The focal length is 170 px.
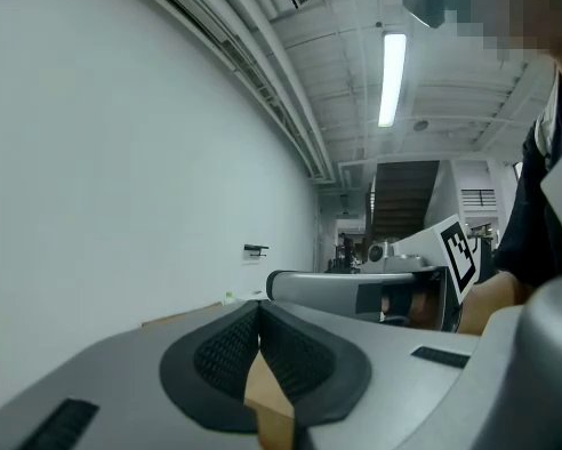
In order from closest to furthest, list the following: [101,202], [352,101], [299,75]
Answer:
[101,202]
[299,75]
[352,101]

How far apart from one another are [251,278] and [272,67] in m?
1.892

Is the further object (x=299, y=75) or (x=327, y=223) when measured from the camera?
(x=327, y=223)

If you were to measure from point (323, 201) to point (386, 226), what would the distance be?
5.452 feet

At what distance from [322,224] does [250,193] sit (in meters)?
3.157

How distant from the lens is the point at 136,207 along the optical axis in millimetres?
630

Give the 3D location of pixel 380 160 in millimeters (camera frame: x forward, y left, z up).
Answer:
(2777, -1777, 1099)

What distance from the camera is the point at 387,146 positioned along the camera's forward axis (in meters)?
2.650

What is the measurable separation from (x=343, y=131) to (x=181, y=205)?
2.578 metres

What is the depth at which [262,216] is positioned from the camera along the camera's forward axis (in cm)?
173.6

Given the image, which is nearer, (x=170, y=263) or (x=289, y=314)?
(x=289, y=314)

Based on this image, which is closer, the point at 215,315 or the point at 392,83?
the point at 215,315

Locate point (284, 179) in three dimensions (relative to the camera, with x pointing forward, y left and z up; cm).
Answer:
(230.4, -6.1, 60.9)

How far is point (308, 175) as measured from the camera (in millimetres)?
3517

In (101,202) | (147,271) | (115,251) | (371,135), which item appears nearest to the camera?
(101,202)

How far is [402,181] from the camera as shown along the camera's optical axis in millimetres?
3230

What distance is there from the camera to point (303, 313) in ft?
0.303

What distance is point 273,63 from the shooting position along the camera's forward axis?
1317 millimetres

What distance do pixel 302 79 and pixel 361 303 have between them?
225.0 cm

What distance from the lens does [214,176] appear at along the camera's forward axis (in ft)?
3.624

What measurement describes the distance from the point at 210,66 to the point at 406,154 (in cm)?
303.9

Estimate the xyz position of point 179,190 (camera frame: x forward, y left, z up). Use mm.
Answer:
(856, 562, 194)

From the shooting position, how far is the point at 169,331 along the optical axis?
0.199ft
